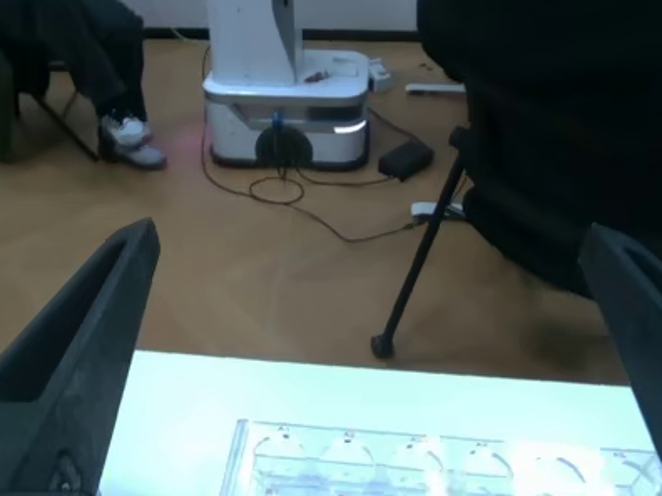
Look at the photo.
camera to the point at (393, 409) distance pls 38.3 cm
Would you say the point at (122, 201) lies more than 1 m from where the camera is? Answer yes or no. Yes
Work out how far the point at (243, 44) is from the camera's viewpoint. 176.1 cm
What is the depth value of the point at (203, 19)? 303.9 cm
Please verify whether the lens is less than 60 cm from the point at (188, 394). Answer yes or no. Yes
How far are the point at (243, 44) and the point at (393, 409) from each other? 161.6 cm
